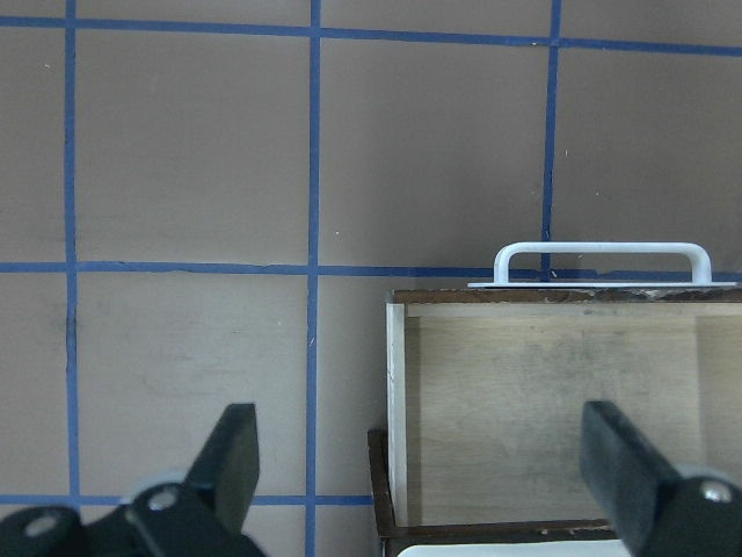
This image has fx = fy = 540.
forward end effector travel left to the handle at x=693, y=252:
0.264 metres.
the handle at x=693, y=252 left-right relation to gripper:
Right.
